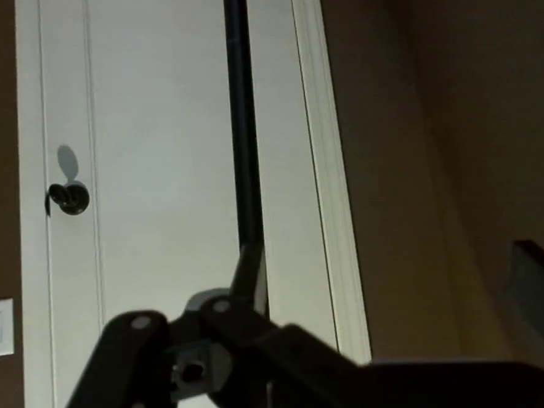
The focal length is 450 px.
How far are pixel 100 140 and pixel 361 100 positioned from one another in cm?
58.9

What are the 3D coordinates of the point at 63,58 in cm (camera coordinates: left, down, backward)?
(48.3, -33.8, -109.0)

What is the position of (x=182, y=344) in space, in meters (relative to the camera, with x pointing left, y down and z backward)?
(0.022, 0.034, -0.112)

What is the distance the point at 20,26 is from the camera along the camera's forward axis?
1.122 m

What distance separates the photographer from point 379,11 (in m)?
1.012

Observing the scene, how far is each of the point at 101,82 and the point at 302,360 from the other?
1099 millimetres

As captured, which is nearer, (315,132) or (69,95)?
(315,132)

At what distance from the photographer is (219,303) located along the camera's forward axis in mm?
116

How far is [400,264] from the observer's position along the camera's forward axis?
915mm

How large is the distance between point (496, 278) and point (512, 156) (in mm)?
223

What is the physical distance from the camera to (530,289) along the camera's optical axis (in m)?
0.139

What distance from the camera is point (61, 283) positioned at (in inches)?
39.40

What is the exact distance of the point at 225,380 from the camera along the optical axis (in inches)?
4.64

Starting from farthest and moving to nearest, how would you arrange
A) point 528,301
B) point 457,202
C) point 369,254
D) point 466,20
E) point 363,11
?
1. point 363,11
2. point 369,254
3. point 457,202
4. point 466,20
5. point 528,301

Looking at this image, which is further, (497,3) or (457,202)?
(457,202)

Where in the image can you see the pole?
(243, 116)

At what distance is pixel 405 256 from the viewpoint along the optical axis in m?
0.916

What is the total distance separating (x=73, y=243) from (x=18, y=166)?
8.87 inches
